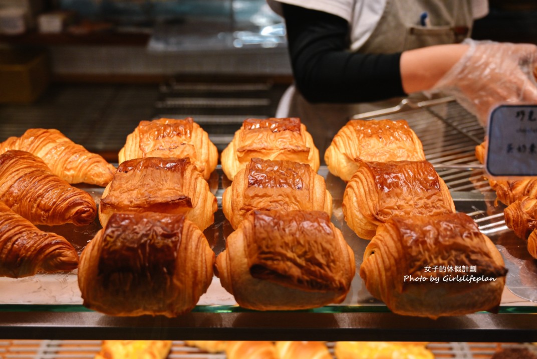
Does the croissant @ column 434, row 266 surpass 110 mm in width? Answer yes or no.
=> no
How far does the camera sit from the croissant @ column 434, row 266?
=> approximately 56.9 cm
